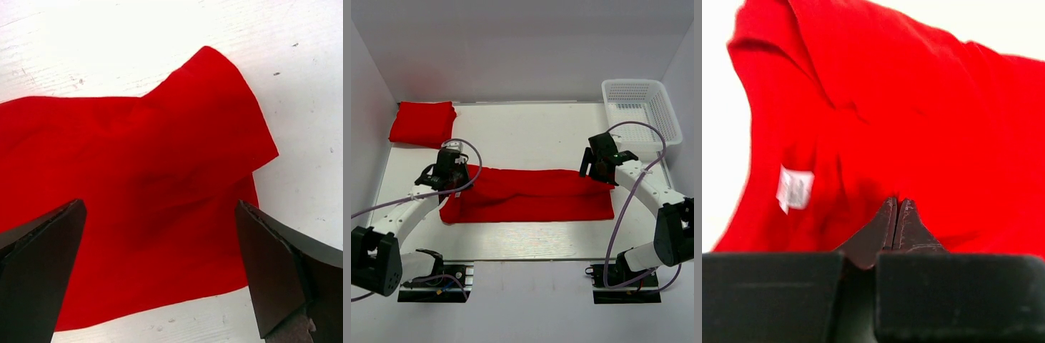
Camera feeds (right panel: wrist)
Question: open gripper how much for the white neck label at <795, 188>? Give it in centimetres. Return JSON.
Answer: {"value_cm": 2.3}

